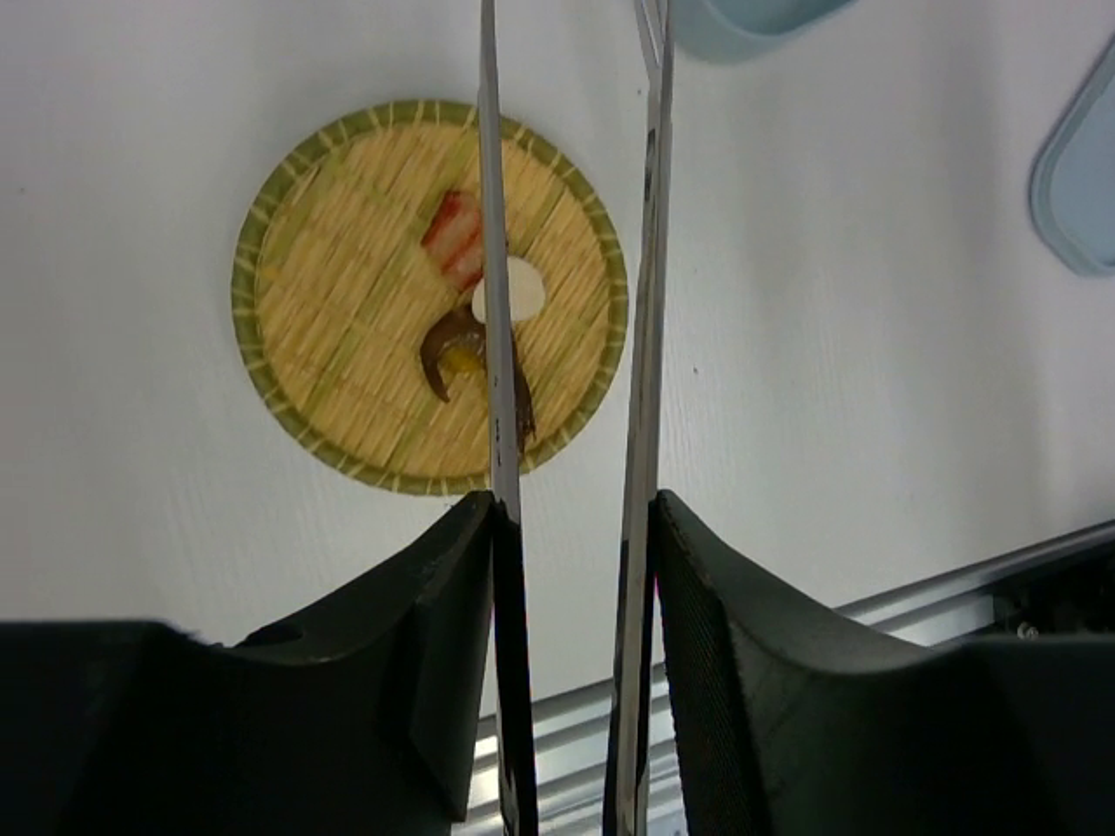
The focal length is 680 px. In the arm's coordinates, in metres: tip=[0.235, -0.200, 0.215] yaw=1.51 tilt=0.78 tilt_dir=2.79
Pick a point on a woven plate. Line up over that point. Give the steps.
Woven plate: at (338, 291)
Spot straight below the gripper: (470, 409)
Gap right in the image ~ -0.057 m
Gap up in the image ~ 0.056 m
Image right, in the arm's axes = (cos(yaw), sin(yaw)) = (cos(1.51), sin(1.51)) = (0.061, 0.998)
Image up, in the arm's axes = (-sin(yaw), cos(yaw)) = (-0.998, 0.061)
Move = gap right * image right + gap up * image up = -0.057 * (0.061, 0.998) + 0.056 * (-0.998, 0.061) = (-0.059, -0.053) m
Goal = tip + move = (0.235, -0.200) + (-0.059, -0.053) = (0.176, -0.253) m
Length of the move = sqrt((-0.059)**2 + (-0.053)**2) = 0.079 m
Lined up before moving (within 0.02 m)? 0.079 >= 0.02, so no
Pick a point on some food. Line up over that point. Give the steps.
Food: at (525, 279)
Spot straight below the gripper: (470, 409)
Gap right in the image ~ 0.024 m
Gap up in the image ~ 0.061 m
Image right, in the arm's axes = (cos(yaw), sin(yaw)) = (cos(1.51), sin(1.51)) = (0.061, 0.998)
Image up, in the arm's axes = (-sin(yaw), cos(yaw)) = (-0.998, 0.061)
Move = gap right * image right + gap up * image up = 0.024 * (0.061, 0.998) + 0.061 * (-0.998, 0.061) = (-0.059, 0.028) m
Goal = tip + move = (0.235, -0.200) + (-0.059, 0.028) = (0.176, -0.172) m
Length of the move = sqrt((-0.059)**2 + 0.028**2) = 0.065 m
Lined up before moving (within 0.02 m)? 0.065 >= 0.02, so no
